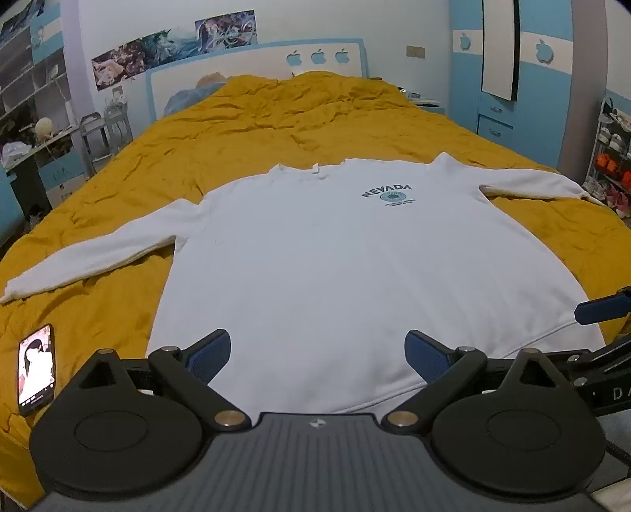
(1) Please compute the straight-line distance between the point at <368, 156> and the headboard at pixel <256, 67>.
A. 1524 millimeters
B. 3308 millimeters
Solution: A. 1524 millimeters
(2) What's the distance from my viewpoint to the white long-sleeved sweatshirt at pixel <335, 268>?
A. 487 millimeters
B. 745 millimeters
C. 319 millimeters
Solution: C. 319 millimeters
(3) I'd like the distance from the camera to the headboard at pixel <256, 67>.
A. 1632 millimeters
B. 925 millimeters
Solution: A. 1632 millimeters
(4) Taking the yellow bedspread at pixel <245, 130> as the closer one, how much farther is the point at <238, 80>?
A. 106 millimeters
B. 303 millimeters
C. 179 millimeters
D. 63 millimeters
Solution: B. 303 millimeters
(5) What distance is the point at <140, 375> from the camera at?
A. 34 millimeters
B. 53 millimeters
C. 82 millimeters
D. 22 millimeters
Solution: C. 82 millimeters
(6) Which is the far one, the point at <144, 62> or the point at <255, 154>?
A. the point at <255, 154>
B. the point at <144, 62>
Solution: B. the point at <144, 62>
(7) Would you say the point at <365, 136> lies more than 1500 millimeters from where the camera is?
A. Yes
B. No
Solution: B. No
